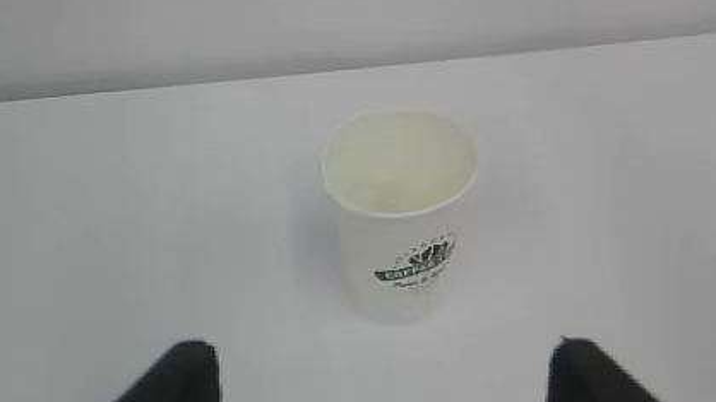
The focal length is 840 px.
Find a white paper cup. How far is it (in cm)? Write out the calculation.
Location: (399, 168)
Edge pixels: (368, 313), (410, 109)
Size in pixels = √((410 - 368)² + (313 - 109)²) = 208 px
Physical size ≈ 13.1 cm
Depth = focal length × physical size / size in pixels = 840 × 13.1 / 208 = 52.9 cm
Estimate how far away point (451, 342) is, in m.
0.522
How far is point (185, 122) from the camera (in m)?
0.670
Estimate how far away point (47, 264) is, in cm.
57.0
